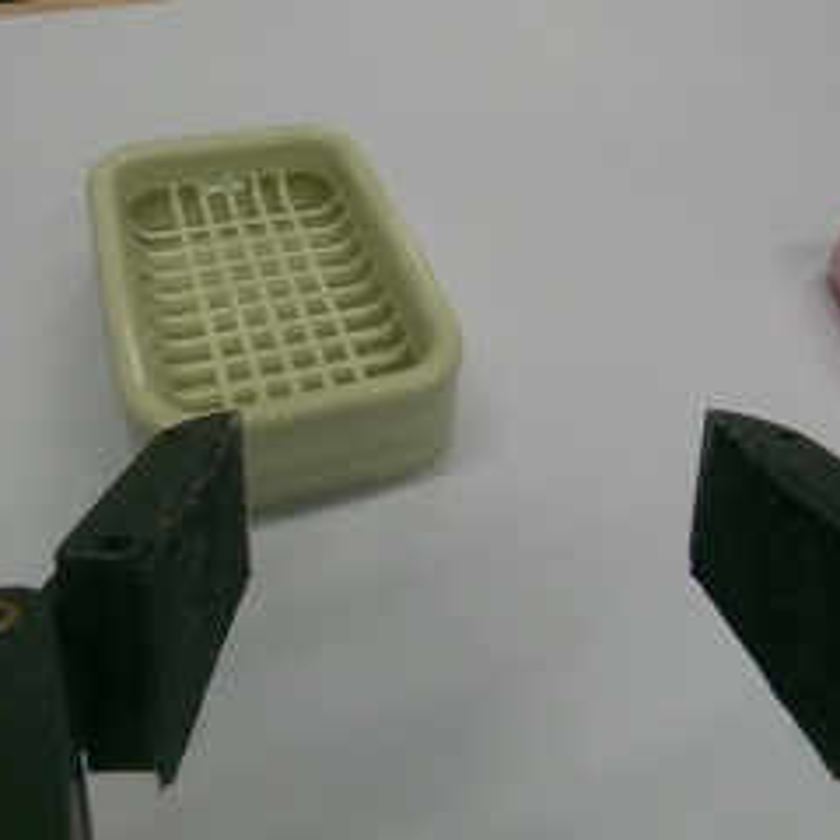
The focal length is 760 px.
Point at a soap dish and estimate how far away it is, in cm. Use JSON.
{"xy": [274, 295], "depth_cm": 22.6}
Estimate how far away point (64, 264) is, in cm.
24.6
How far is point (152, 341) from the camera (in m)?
0.196
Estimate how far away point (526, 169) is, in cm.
29.9
